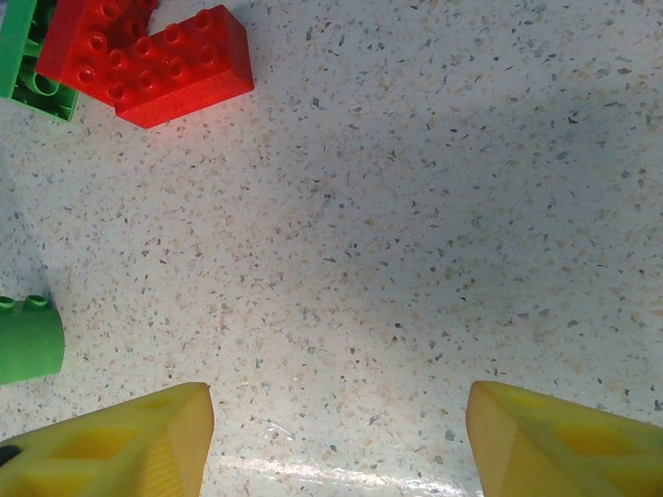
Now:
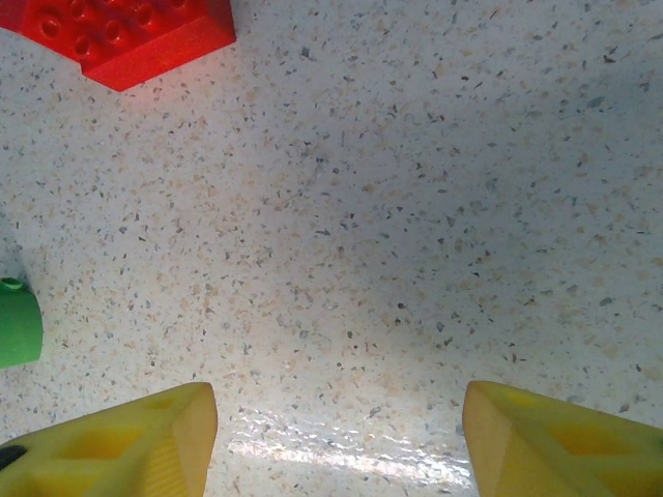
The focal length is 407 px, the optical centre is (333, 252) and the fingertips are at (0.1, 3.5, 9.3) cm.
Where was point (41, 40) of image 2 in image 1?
[79, 86]
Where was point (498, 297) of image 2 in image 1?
[482, 319]
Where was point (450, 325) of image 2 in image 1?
[440, 343]
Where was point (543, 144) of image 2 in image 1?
[519, 188]
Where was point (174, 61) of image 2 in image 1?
[197, 105]
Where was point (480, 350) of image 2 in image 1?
[466, 365]
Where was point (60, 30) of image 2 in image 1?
[94, 77]
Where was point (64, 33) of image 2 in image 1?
[97, 80]
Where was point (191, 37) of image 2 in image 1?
[214, 85]
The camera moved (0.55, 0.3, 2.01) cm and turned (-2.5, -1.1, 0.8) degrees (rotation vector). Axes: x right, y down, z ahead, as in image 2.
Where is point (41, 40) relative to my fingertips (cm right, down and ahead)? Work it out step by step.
Match in image 1: (79, 86)
Lens distortion: small
With the camera's turn undone = (79, 86) rotated by (2.5, 1.1, -0.8) degrees = (83, 71)
Shift in x = 83 - 41 = 42 px
Pixels from centre = 83 - 333 = -250 px
Depth = (focal length * move right - pixels from centre * move ahead) / shift = (407 * 0.55 - (-250) * 2.01) / 42 = (223.85 - (-502.5)) / 42 = 726.35 / 42 = 17.3 cm
Right of the camera = (x - centre x) * depth / focal length = (41 - 333) * 17.3 / 407 = -12.4 cm
Down from the camera = (y - centre y) * depth / focal length = (40 - 252) * 17.3 / 407 = -9.0 cm
Offset = (right, down, depth) - fingertips = (-12.4, -9.0, 17.3) - (0.1, 3.5, 9.3) = (-12.5, -12.5, 8.0) cm
Between the fingers? no
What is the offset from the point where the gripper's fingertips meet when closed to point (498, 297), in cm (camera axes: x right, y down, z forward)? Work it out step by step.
Match in image 1: (482, 319)
Lens distortion: small
With the camera's turn undone = (482, 319) rotated by (2.5, 1.1, -0.8) degrees = (491, 299)
Shift in x = 491 - 498 = -7 px, too small to triangulate
Depth: about 12.7 cm
Right of the camera = (x - centre x) * depth / focal length = (498 - 333) * 12.7 / 407 = 5.1 cm
Down from the camera = (y - centre y) * depth / focal length = (297 - 252) * 12.7 / 407 = 1.4 cm
Offset = (right, down, depth) - fingertips = (5.1, 1.4, 12.7) - (0.1, 3.5, 9.3) = (5.0, -2.1, 3.4) cm
Between the fingers? no
